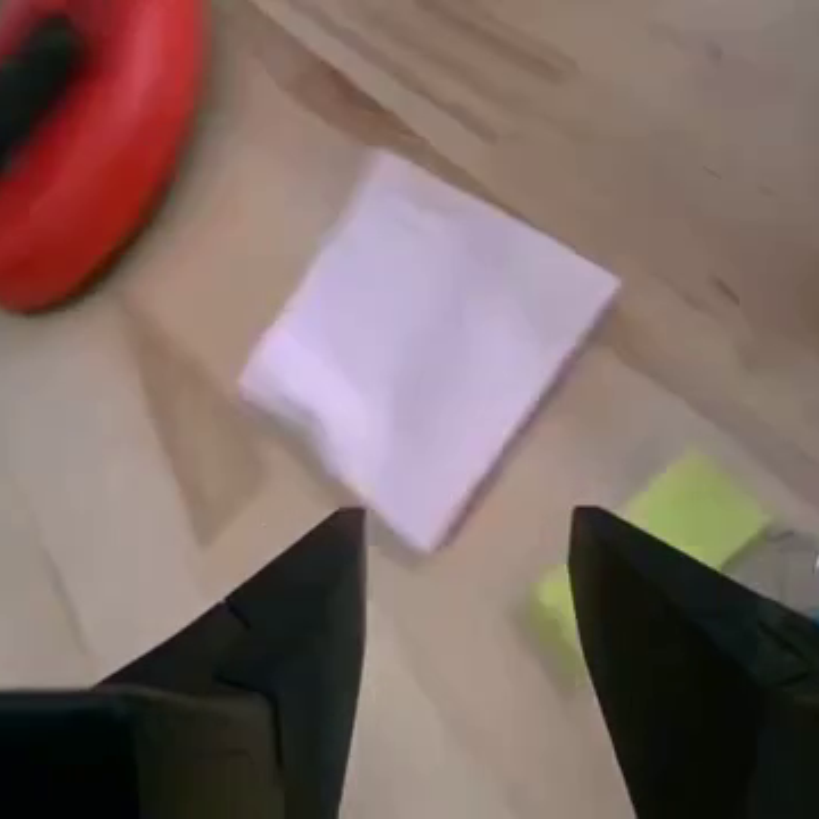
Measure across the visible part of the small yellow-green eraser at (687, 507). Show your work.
Actual size ≈ 2.0 cm
Edges: (658, 478), (734, 553)
Size in pixels = sqrt((734 - 658)^2 + (553 - 478)^2) = 107 px
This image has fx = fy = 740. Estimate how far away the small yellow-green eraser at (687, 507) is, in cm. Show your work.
Distance from the camera = focal length * actual size / size in pixels = 740 * 2.0 / 107 = 13.8 cm
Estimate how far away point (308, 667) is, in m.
0.066
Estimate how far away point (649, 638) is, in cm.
7.8
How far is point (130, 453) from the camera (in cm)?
23.3
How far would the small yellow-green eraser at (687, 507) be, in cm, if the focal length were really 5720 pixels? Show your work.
Distance from the camera = focal length * actual size / size in pixels = 5720 * 2.0 / 107 = 106.9 cm
